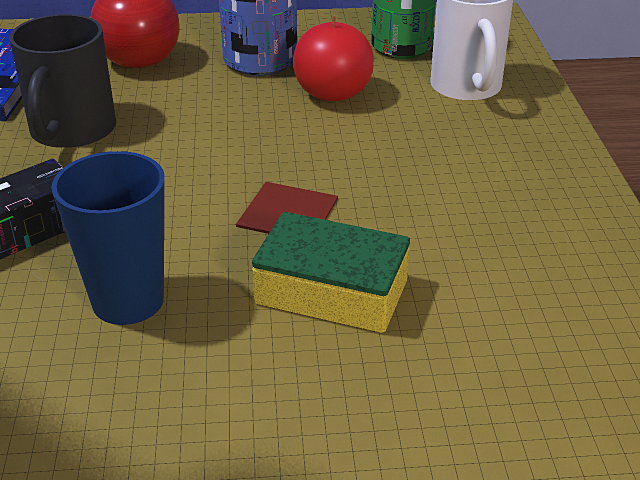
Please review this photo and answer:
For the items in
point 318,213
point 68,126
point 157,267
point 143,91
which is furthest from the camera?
point 143,91

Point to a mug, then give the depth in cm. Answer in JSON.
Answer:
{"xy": [470, 47], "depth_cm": 82.1}

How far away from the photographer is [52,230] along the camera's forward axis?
68.4 cm

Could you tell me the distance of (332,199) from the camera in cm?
72.2

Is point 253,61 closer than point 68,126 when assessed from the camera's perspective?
No

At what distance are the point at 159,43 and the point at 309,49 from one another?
0.15 metres

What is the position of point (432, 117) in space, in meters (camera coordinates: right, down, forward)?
(0.099, -0.108, 0.827)

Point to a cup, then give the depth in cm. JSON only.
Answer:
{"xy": [116, 236], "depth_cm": 56.0}

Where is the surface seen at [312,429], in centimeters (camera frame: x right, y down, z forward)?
(-0.4, 10.9, 54.2)

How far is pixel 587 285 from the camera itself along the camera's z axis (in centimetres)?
64.5

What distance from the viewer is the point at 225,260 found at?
0.67 meters

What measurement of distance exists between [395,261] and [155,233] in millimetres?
153

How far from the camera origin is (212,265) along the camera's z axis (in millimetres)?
662

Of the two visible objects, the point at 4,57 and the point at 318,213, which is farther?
the point at 4,57

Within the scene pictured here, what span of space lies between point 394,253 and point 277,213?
5.06 inches

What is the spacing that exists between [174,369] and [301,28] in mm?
498

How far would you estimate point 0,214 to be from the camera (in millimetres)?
649

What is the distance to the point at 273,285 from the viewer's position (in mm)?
611

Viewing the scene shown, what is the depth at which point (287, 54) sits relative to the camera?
88.3 centimetres
